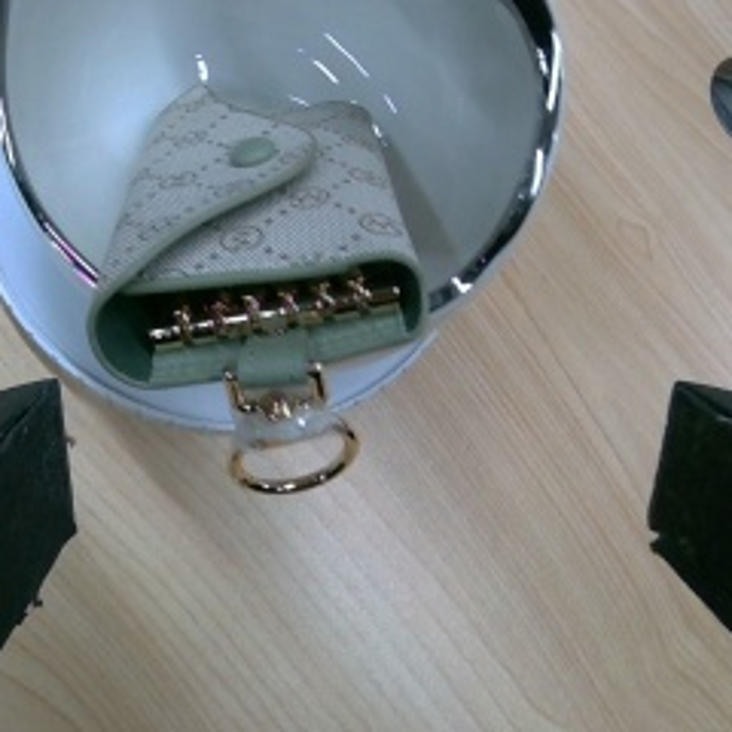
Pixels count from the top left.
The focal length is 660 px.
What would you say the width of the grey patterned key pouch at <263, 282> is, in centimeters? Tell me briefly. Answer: Maybe 5.5cm.
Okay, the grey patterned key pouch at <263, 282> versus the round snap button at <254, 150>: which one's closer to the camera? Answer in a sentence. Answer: The grey patterned key pouch is closest.
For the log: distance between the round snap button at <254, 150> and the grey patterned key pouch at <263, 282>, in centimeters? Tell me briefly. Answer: 3.8cm or so.
